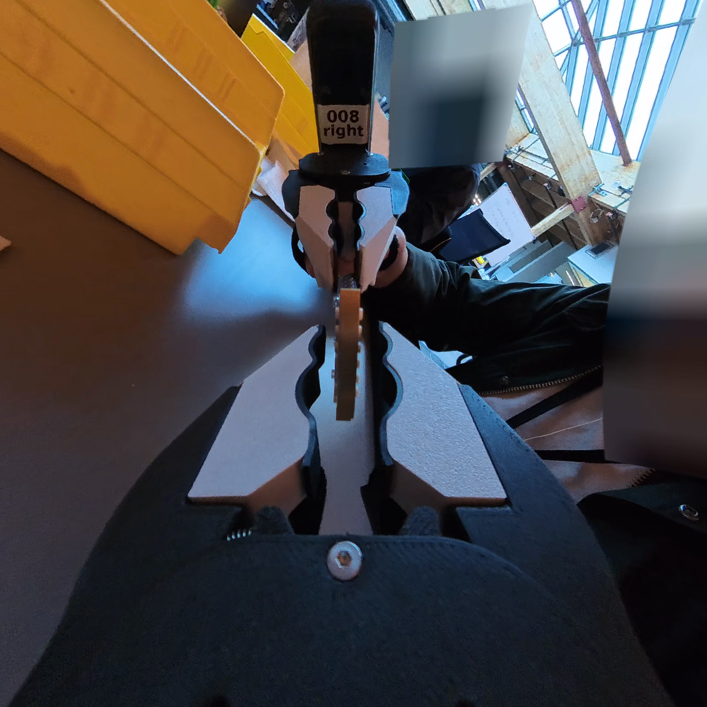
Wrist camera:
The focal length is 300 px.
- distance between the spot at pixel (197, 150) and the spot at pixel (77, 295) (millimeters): 99
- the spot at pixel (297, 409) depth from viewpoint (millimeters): 86
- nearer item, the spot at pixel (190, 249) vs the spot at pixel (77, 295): spot at pixel (77, 295)
